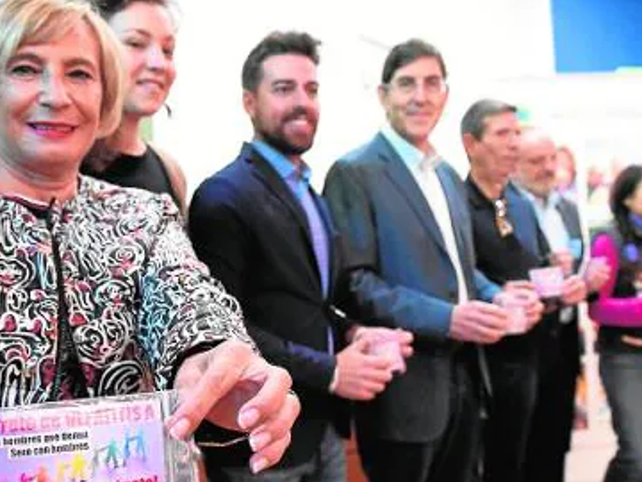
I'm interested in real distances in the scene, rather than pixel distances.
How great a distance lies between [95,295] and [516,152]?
2802 millimetres

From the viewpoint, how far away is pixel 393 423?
2.61m

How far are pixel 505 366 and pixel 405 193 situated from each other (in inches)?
34.5

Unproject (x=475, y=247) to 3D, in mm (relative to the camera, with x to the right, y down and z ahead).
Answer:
(592, 24, 3473)

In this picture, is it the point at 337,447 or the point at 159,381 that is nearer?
the point at 159,381

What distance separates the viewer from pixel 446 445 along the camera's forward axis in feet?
9.24

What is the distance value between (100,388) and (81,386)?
25mm

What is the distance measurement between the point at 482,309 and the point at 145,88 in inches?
48.2

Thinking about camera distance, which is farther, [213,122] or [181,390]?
[213,122]

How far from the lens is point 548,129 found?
491 cm

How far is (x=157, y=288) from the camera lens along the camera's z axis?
1198 millimetres

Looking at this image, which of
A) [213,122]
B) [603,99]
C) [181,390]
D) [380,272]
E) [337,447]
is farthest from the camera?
[603,99]

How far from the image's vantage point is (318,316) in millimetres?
2277

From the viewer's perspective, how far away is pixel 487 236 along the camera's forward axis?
11.4 feet

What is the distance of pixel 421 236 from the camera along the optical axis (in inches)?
112

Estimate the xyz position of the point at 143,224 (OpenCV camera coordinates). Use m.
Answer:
(-0.25, -0.02, 1.28)

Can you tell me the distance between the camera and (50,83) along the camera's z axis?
48.7 inches

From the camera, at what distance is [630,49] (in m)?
7.62

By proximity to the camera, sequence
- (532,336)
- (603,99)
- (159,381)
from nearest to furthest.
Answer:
(159,381)
(532,336)
(603,99)

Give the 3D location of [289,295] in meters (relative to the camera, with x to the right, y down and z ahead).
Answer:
(-0.08, 0.13, 2.22)

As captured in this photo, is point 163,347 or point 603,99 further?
point 603,99

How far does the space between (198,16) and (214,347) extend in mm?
3327

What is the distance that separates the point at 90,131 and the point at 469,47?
479 cm
